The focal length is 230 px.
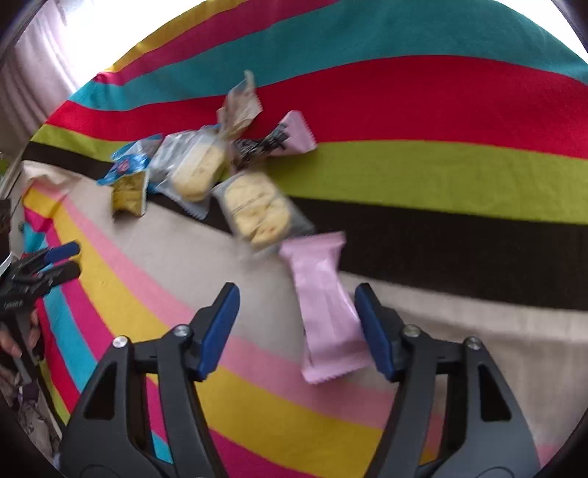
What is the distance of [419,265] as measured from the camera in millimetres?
111

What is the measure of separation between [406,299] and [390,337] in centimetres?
4.6

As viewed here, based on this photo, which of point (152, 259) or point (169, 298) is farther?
point (152, 259)

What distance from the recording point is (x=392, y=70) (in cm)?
12.0

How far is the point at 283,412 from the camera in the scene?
0.099m

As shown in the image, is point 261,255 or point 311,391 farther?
point 261,255

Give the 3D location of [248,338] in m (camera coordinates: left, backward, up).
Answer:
(0.029, -0.127, -0.068)

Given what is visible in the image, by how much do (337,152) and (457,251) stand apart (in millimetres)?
107

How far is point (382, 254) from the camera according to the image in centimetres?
12.7

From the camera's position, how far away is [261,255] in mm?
156

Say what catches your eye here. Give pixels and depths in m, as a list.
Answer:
- pink packet (323, 305): 0.108 m

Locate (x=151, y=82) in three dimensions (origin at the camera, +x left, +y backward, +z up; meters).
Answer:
(0.240, -0.258, 0.245)

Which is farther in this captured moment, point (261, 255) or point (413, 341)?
point (261, 255)

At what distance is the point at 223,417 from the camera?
99 mm

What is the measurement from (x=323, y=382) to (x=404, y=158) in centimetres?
14.4

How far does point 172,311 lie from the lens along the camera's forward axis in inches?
5.61

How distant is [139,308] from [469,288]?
23.1 cm

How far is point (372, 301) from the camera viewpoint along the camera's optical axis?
9.6 centimetres
